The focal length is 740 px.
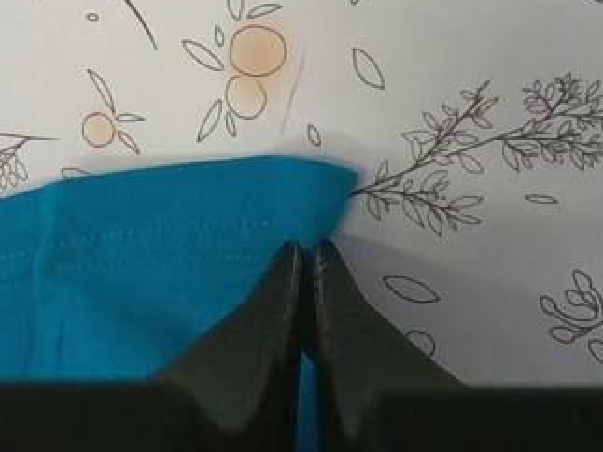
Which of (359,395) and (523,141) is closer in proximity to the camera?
(359,395)

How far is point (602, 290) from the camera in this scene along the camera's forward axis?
13.9 centimetres

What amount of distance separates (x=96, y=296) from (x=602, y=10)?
12.2 centimetres

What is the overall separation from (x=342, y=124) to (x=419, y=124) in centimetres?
1.6

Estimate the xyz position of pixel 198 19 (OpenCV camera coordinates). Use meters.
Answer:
(-0.022, -0.045, 0.156)

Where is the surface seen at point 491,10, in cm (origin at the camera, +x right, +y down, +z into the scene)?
(3.7, -4.2, 13.8)

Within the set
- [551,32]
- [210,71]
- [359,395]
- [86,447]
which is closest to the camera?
[86,447]

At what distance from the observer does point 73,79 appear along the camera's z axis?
0.167 meters

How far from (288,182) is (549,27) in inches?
2.36

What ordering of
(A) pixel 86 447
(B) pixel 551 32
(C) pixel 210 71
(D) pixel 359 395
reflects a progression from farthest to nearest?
(C) pixel 210 71 > (B) pixel 551 32 > (D) pixel 359 395 > (A) pixel 86 447

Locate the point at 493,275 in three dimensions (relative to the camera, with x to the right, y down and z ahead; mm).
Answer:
(38, 10, 144)

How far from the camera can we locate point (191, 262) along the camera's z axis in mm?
162

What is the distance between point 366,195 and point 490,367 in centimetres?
4.2

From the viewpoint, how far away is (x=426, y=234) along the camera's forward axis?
0.484 ft

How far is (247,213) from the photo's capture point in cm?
15.7

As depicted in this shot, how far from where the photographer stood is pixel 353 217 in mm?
151

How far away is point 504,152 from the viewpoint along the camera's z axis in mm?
141

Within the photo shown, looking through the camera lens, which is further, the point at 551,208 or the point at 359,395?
the point at 551,208

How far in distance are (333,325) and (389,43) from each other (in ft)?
0.225

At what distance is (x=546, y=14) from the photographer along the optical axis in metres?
0.135

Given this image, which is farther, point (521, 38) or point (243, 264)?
point (243, 264)

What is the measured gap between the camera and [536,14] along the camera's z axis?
135mm

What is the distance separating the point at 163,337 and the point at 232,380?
86mm
